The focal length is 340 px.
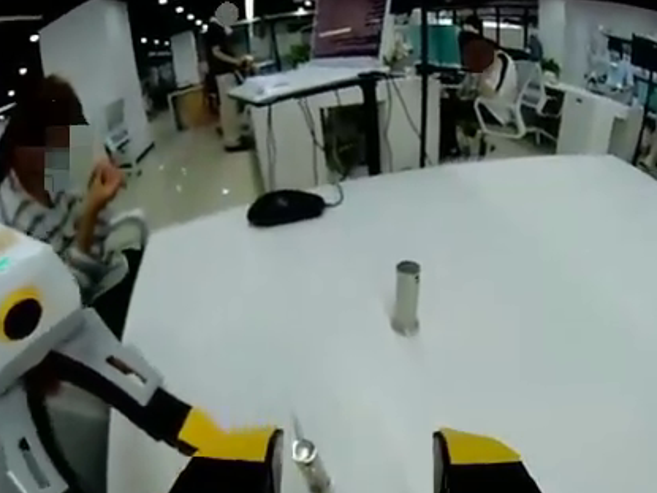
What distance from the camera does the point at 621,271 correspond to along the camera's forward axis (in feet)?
1.012

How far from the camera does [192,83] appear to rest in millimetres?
4496

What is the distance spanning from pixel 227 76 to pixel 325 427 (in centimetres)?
369.4

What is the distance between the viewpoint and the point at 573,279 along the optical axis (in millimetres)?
309

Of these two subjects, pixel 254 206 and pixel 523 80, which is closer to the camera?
pixel 254 206

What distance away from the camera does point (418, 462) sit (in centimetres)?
18.2

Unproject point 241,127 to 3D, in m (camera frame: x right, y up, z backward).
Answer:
(-0.981, 1.350, -3.534)

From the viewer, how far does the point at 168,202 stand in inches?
101.55

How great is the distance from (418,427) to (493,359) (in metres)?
0.090

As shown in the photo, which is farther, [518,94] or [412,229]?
[518,94]

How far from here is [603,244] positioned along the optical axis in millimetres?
359

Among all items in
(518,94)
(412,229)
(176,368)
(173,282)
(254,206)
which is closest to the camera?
(176,368)

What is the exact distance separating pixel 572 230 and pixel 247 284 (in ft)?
1.464

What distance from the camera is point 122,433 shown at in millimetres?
212

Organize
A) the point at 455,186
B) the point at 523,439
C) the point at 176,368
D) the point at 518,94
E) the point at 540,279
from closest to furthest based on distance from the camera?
the point at 523,439 < the point at 176,368 < the point at 540,279 < the point at 455,186 < the point at 518,94

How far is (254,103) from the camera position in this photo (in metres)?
0.504

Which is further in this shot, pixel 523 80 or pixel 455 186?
pixel 523 80

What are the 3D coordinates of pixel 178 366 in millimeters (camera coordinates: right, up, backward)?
(-140, -106, -271)

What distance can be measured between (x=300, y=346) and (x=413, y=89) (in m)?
1.928

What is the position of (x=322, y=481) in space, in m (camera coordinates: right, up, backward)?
(-0.006, -0.135, -0.161)

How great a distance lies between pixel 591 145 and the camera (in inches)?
93.39

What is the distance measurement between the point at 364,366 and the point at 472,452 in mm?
183

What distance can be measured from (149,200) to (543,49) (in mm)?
6020
